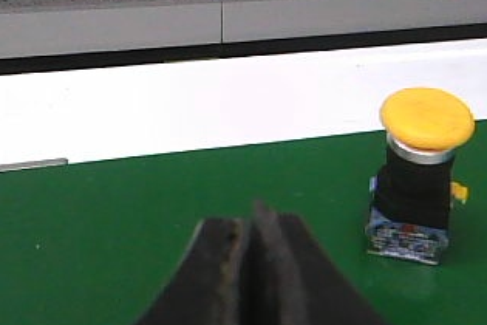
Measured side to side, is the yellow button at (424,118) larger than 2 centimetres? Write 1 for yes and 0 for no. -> 1
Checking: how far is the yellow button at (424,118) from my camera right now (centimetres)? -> 31.4
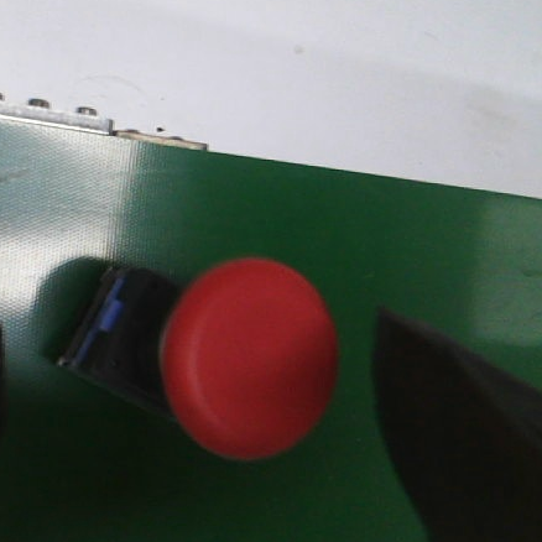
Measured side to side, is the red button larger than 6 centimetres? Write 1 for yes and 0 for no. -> 0
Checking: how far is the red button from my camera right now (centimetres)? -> 11.7
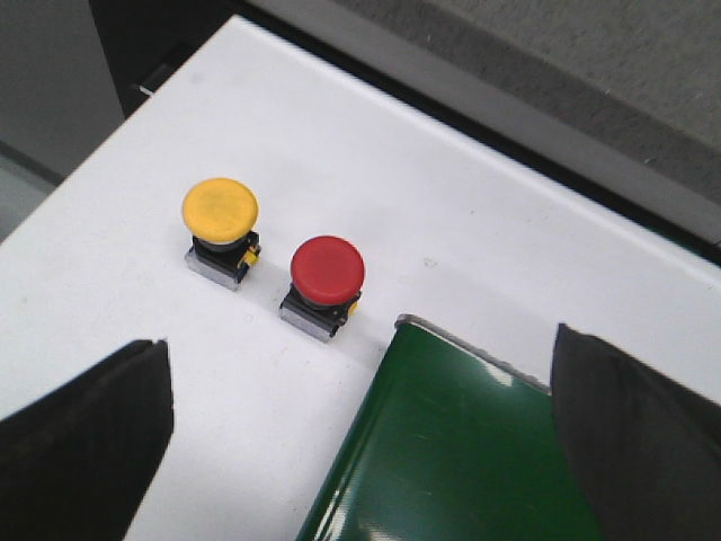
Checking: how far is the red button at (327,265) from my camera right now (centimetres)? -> 27.9
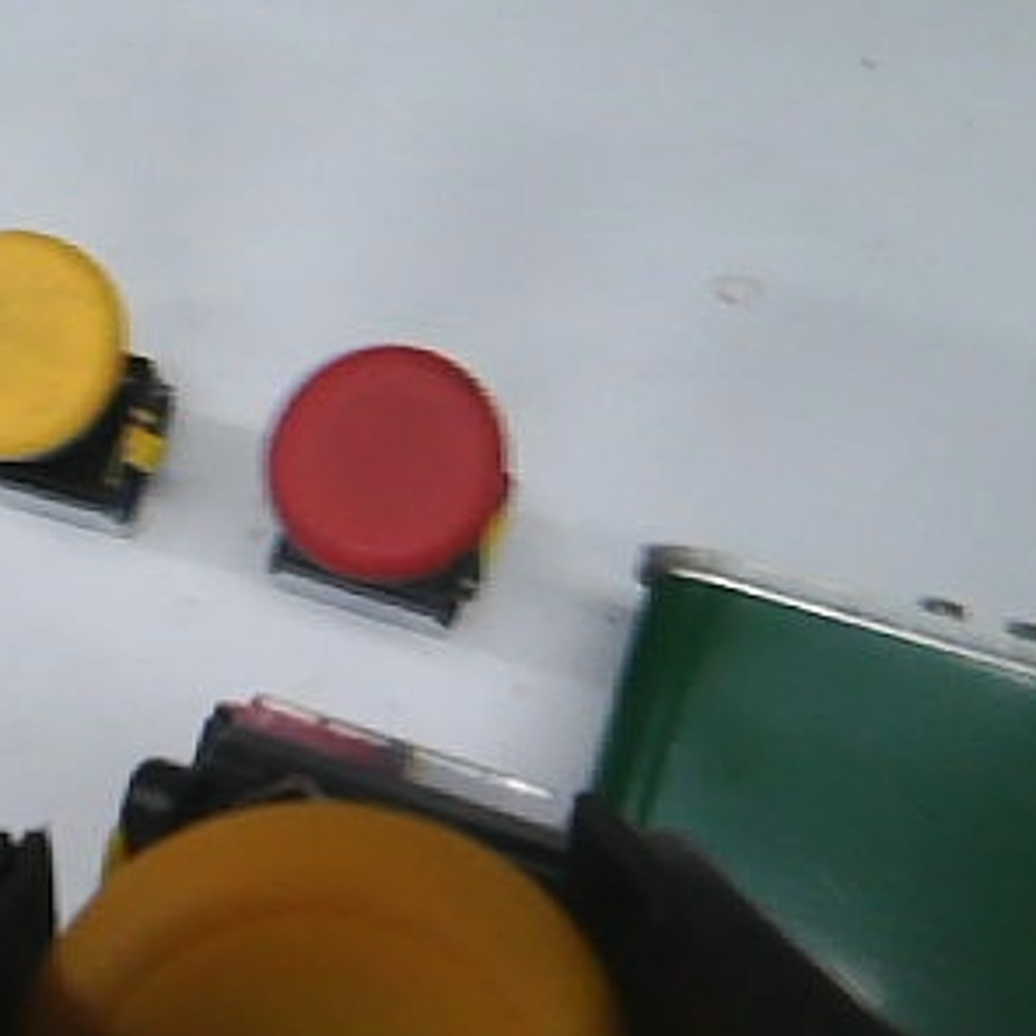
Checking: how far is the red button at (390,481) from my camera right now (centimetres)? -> 26.7
